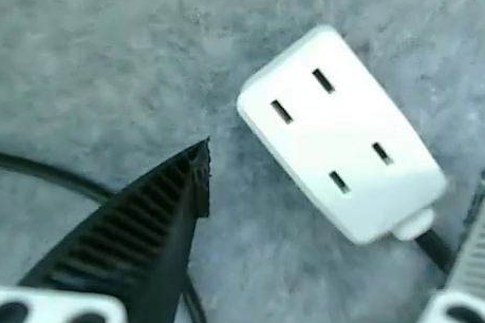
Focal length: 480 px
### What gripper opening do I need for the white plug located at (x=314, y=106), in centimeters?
3.0

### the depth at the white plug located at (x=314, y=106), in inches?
4.5

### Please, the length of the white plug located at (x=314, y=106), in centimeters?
6.2

